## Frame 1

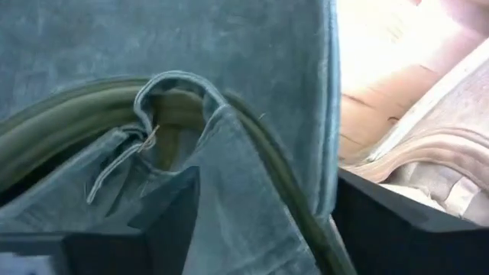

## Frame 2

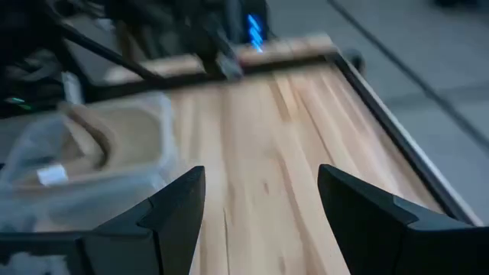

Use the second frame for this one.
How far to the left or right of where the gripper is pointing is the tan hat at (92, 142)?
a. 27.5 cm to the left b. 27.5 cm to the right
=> a. 27.5 cm to the left
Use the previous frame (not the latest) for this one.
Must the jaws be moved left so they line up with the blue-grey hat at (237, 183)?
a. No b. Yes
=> b. Yes
